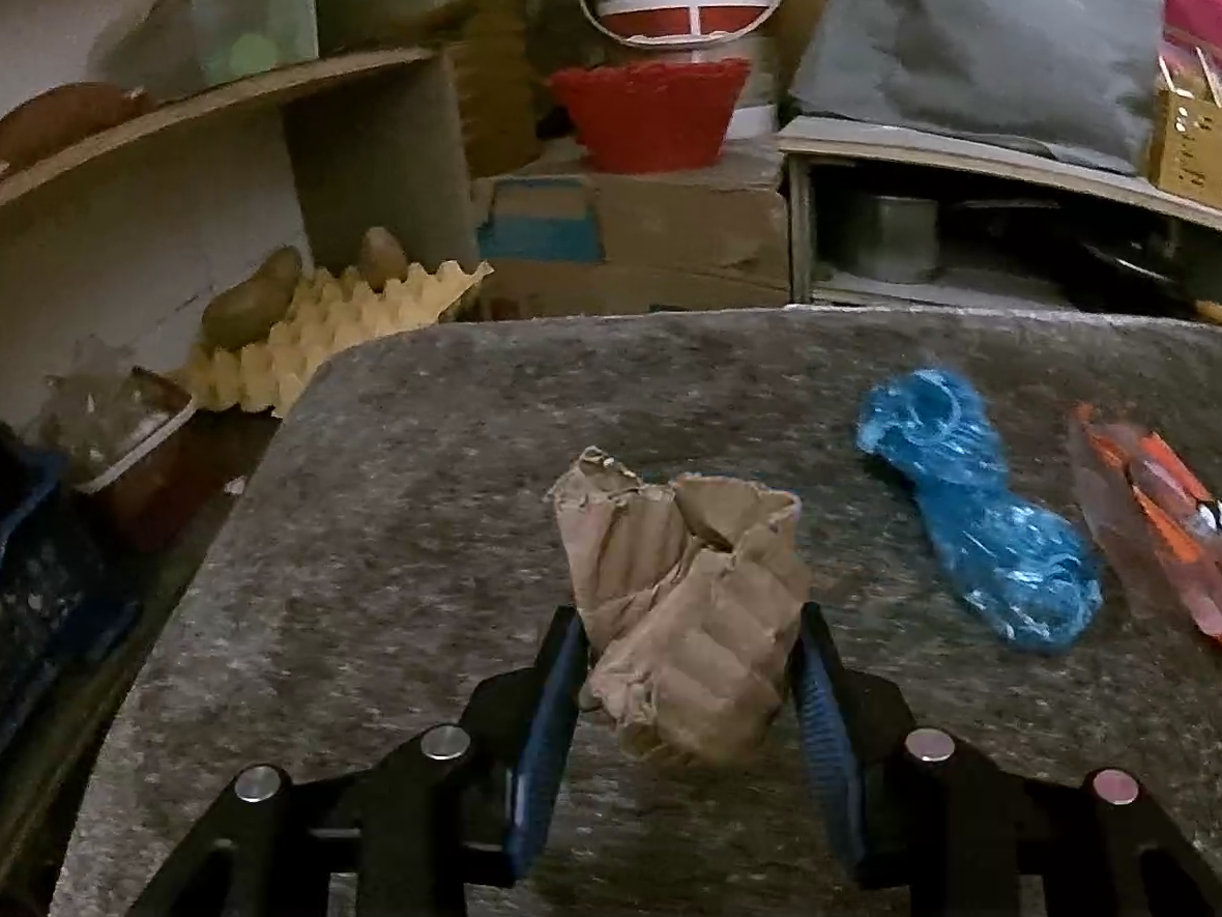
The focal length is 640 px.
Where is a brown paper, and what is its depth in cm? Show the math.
Position in the image: (687, 576)
Endpoints: (573, 592), (793, 638)
Size in the image = √((793 - 573)² + (638 - 592)²) = 225 px
Real size ≈ 3.8 cm
Distance = focal length × real size / size in the image = 640 × 3.8 / 225 = 10.8 cm
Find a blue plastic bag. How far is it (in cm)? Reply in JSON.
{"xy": [1021, 567], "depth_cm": 18.4}
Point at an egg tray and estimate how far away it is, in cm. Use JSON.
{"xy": [330, 314], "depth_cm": 59.7}
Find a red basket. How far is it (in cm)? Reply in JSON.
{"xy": [641, 118], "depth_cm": 62.0}
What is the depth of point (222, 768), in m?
0.15
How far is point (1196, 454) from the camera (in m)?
0.25
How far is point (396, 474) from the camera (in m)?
0.27
